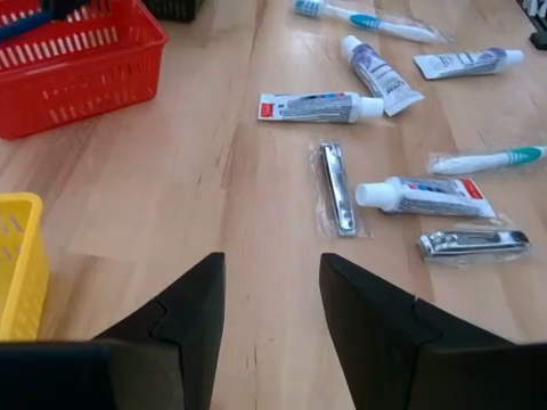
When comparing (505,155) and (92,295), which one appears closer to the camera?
(92,295)

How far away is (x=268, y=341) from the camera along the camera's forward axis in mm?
204

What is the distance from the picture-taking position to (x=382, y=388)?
72mm

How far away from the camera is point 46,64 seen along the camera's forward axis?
31.9 cm

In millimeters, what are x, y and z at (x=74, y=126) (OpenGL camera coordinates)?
(-159, 63, -282)

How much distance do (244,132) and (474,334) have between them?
25.9 cm

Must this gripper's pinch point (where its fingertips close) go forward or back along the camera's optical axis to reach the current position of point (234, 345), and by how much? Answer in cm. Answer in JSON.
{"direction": "forward", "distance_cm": 9.0}

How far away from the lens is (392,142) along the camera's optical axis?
0.316m

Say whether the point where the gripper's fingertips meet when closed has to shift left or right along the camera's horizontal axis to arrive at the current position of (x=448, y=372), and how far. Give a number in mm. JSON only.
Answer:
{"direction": "right", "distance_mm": 24}

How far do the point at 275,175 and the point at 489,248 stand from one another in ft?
0.496

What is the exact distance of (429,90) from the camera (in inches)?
14.48

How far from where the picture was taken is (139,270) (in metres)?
0.218

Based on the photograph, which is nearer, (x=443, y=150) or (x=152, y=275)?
(x=152, y=275)

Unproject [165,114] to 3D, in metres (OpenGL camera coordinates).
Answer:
(-0.091, 0.076, -0.304)

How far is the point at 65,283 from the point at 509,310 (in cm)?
26.9

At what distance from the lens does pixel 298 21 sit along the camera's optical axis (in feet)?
1.384

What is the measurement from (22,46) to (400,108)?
334 millimetres

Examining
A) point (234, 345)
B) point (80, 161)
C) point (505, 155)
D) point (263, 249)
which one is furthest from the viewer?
point (505, 155)

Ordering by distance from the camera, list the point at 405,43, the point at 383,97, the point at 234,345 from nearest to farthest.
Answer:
the point at 234,345 → the point at 383,97 → the point at 405,43

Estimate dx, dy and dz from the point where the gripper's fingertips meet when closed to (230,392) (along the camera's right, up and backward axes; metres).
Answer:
(-0.022, -0.076, -0.076)

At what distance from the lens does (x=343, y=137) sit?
31.3 centimetres

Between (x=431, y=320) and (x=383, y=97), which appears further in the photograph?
(x=383, y=97)

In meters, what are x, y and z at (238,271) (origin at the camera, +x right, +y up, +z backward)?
(-0.022, -0.041, -0.227)

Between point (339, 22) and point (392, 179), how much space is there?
25.5 cm

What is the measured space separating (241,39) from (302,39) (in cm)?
6.6

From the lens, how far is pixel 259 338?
0.204 metres

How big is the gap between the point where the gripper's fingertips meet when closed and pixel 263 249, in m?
0.129
